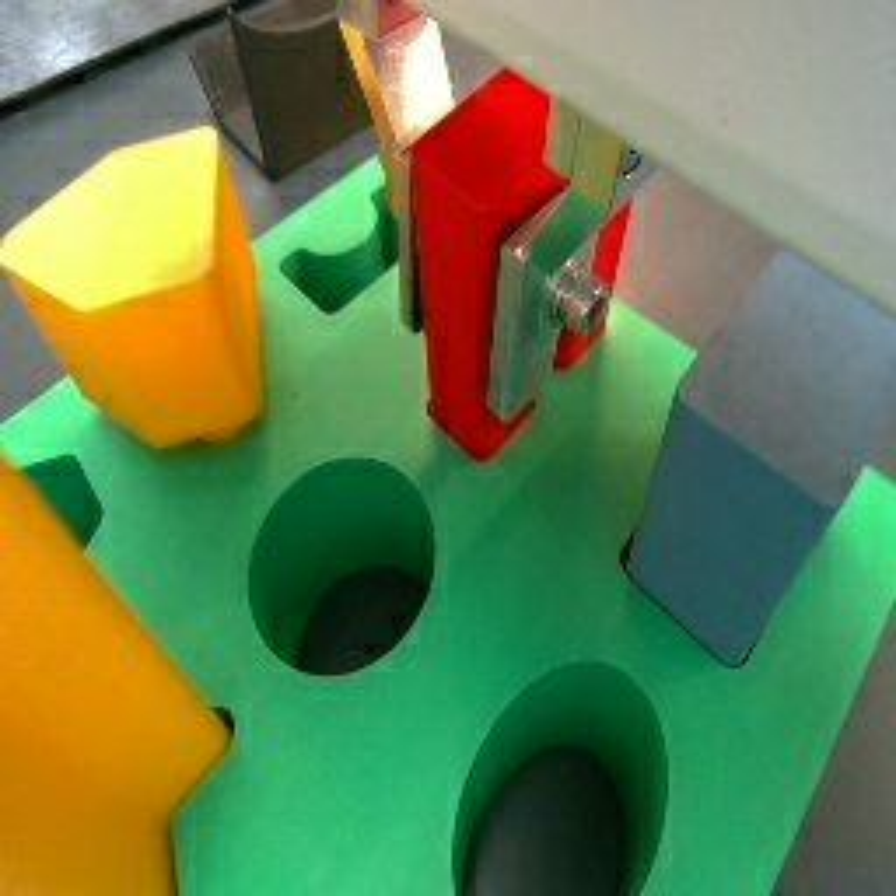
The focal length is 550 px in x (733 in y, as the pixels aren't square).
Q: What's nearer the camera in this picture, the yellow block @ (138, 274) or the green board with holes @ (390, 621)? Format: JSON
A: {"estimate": "yellow block"}
